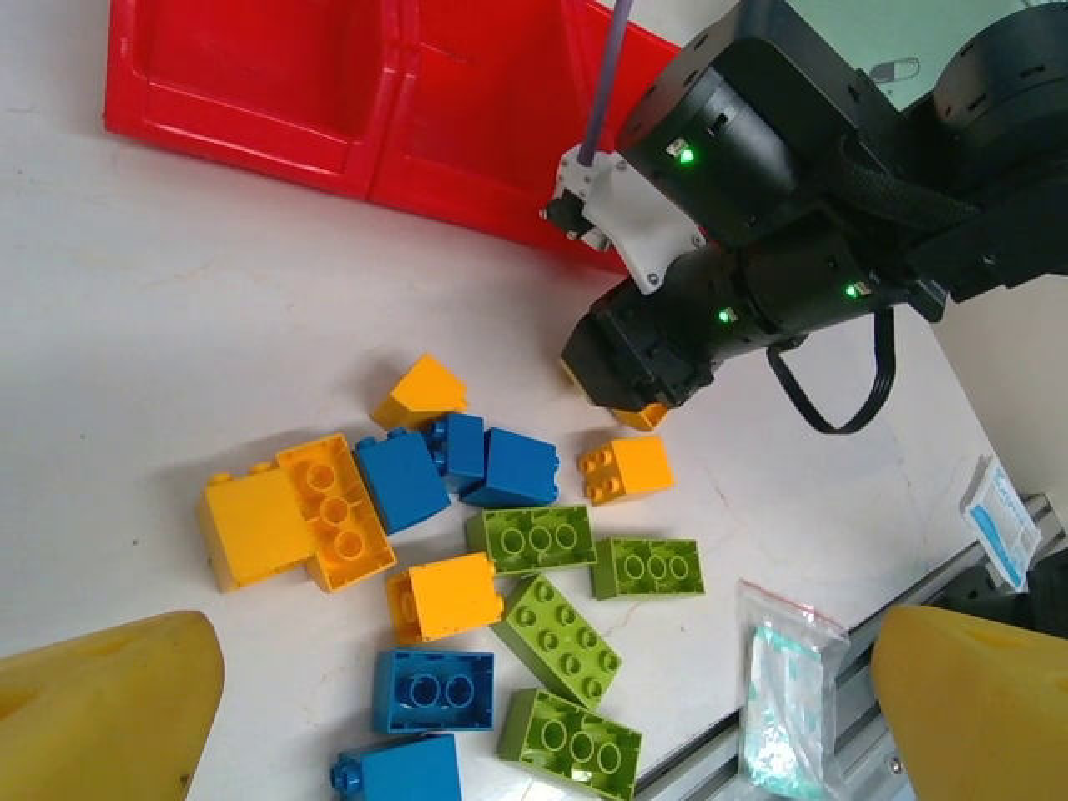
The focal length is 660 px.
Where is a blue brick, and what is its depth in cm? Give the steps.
Pixel: (428, 691)
Opposite edges: (374, 691), (491, 691)
Apparent span = 491 − 374 = 117 px
True span ≈ 5.1 cm
Distance = focal length × true span ÷ apparent span = 660 × 5.1 ÷ 117 = 28.8 cm
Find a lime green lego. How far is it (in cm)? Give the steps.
Pixel: (524, 541)
Opposite edges: (527, 510), (534, 571)
Apparent span = √((534 − 527)² + (571 − 510)²) = 61 px
True span ≈ 3.0 cm
Distance = focal length × true span ÷ apparent span = 660 × 3.0 ÷ 61 = 32.5 cm
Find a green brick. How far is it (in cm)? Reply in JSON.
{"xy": [554, 738], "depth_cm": 30.0}
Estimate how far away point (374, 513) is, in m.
0.286
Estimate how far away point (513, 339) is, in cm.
39.6
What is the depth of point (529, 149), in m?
0.441
